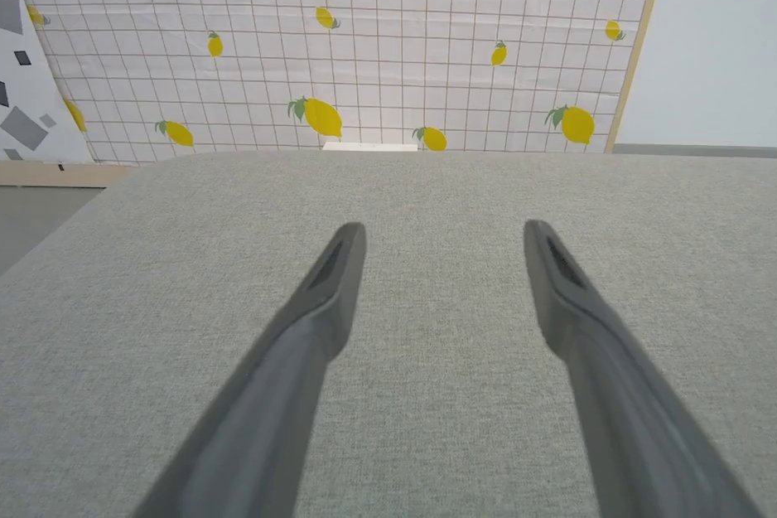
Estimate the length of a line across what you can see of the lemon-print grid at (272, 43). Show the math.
True size ≈ 125.2 cm
Edges: (43, 43), (633, 43)
Size in the image = 633 − 43 = 590 px
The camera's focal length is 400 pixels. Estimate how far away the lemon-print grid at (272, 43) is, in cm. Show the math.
Depth = focal length × true size ÷ size in the image = 400 × 125.2 ÷ 590 = 84.9 cm
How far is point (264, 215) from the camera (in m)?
0.320
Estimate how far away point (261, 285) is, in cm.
25.7
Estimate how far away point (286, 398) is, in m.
0.066
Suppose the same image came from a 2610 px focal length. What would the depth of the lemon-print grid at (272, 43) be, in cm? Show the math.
Depth = focal length × true size ÷ size in the image = 2610 × 125.2 ÷ 590 = 553.9 cm
